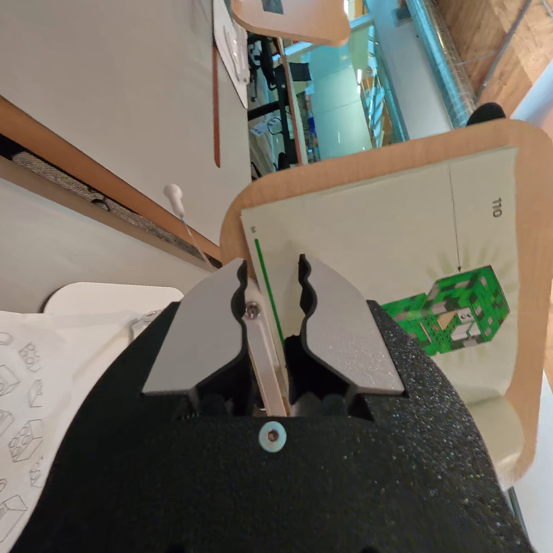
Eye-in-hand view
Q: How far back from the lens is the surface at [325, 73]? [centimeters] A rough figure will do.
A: It's roughly 486 centimeters from the lens.
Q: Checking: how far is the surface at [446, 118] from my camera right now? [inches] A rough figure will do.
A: It's 145 inches away.
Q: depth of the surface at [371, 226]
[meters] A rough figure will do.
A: Maybe 0.15 meters.
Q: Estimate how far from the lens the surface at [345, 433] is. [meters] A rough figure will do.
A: It's 0.05 meters away.
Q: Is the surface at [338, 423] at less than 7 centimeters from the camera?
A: yes
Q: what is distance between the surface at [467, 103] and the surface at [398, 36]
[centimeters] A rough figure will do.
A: Approximately 293 centimeters.
